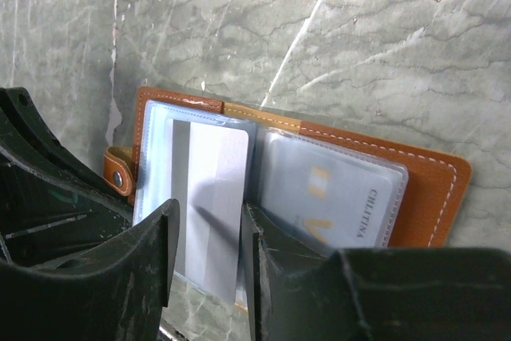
left or right the open holder at (426,178):
right
fingertips → the card at (213,171):
1.8 cm
